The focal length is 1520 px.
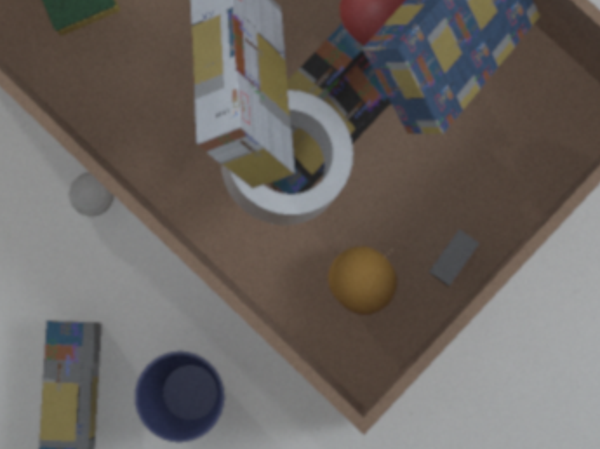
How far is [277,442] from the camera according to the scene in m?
1.447

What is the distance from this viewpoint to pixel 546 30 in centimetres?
144.2

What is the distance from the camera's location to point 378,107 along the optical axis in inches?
56.30

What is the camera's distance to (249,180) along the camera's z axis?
4.124 feet

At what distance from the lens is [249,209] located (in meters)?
1.328

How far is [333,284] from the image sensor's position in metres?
1.402
